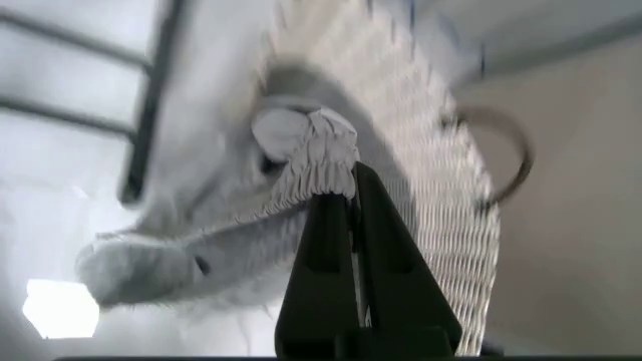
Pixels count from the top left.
- which one closer to camera, point x=148, y=340 or point x=504, y=114? Tell me briefly.
- Point x=148, y=340, it seems.
- which one closer to camera, point x=42, y=345 or point x=630, y=53? Tell me briefly.
- Point x=42, y=345, it seems.
- which one closer to camera, point x=634, y=112 or point x=73, y=92? Tell me briefly.
- Point x=73, y=92, it seems.
